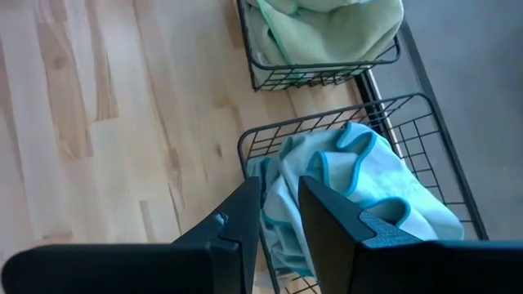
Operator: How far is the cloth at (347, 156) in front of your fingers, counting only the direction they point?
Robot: 20.1 centimetres
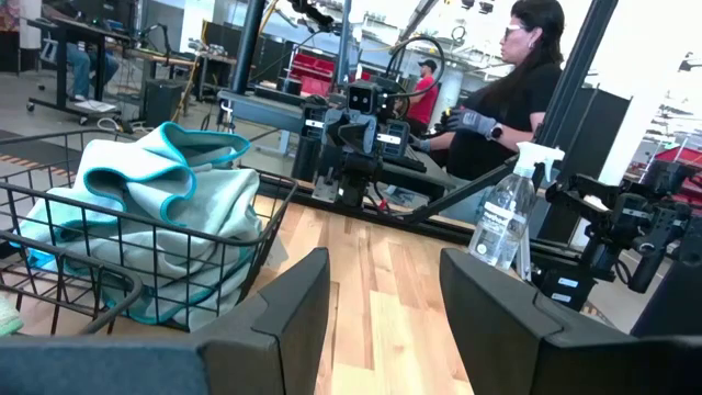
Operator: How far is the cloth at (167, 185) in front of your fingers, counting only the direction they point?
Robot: 23.4 centimetres
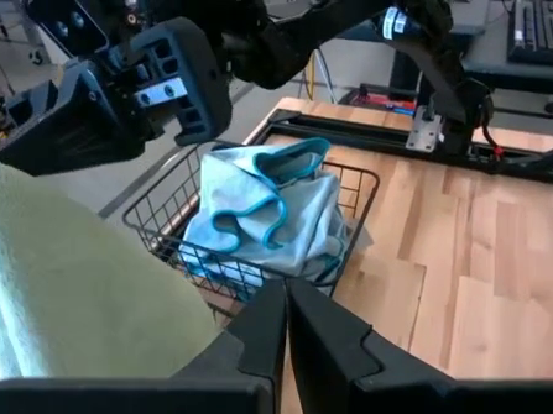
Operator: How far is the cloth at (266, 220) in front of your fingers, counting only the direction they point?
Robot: 36.3 centimetres
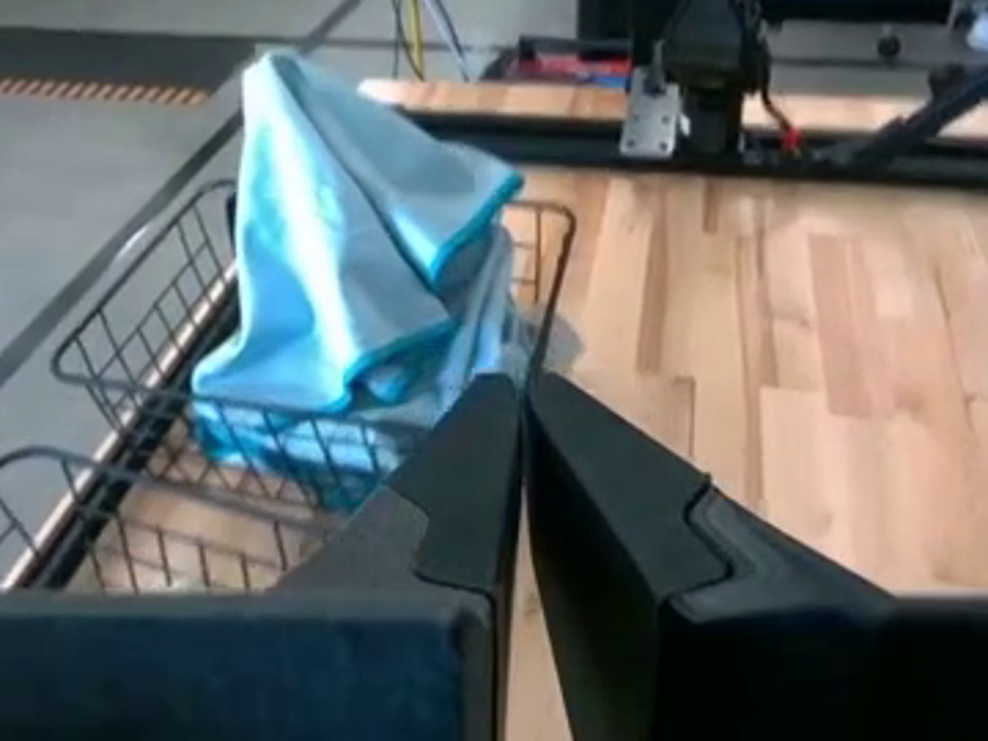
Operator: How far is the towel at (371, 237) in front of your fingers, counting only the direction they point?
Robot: 37.1 centimetres
